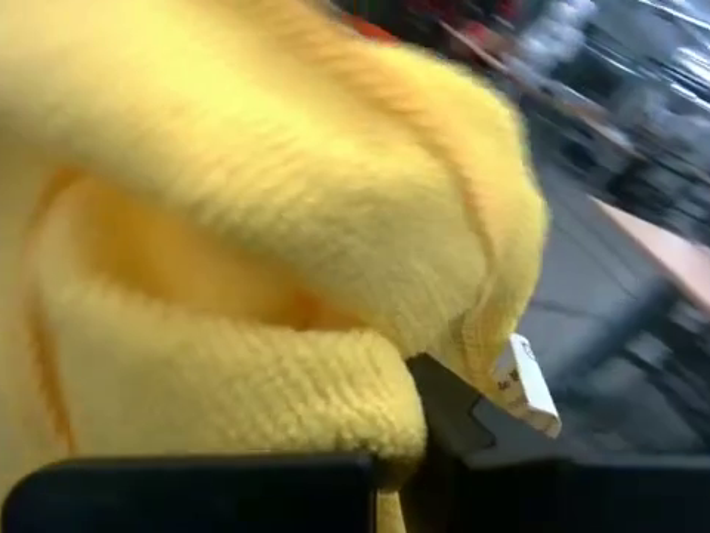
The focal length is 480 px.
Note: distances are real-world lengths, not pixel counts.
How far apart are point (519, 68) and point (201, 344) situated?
3979 millimetres

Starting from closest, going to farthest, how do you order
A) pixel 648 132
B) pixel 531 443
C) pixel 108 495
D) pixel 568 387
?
pixel 108 495 → pixel 531 443 → pixel 568 387 → pixel 648 132

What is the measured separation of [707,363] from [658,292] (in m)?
0.613

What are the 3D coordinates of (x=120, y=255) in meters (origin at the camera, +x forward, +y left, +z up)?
(0.077, 0.038, 0.002)

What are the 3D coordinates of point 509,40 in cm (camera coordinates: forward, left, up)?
(370.3, -117.2, 171.6)

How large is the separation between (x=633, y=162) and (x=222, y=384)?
5.060m

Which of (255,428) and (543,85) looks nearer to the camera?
(255,428)

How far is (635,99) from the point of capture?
4205 mm

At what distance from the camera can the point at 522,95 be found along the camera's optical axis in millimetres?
3685

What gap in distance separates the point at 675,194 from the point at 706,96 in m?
0.798

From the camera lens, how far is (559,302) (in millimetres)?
3522

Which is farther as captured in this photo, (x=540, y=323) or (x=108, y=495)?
(x=540, y=323)

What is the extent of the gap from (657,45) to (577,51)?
886mm

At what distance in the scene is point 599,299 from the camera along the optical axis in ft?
13.063

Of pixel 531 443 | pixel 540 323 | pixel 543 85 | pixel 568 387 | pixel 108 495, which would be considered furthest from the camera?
pixel 543 85

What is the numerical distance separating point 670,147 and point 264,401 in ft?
16.642

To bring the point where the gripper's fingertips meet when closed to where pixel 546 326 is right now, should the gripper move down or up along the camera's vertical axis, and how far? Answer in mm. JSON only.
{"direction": "down", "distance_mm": 369}

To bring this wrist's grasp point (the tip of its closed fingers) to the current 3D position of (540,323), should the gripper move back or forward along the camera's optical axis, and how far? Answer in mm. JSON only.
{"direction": "forward", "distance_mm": 3049}

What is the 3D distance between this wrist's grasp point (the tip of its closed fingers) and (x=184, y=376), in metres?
0.050

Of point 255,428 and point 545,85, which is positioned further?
point 545,85

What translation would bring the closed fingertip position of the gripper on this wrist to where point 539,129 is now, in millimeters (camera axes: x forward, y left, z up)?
(3850, -1482, 1128)

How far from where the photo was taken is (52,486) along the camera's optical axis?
0.112 ft

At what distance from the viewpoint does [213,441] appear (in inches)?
2.74

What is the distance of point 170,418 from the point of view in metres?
0.072

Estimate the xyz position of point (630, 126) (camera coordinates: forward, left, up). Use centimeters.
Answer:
(431.1, -241.8, 122.8)

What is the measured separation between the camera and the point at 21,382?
84mm

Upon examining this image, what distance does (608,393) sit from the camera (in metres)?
2.667
